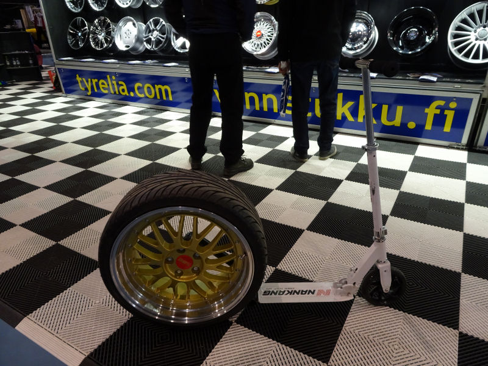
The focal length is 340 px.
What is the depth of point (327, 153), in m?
3.074
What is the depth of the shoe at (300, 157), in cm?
311.4
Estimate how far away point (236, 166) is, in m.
2.772
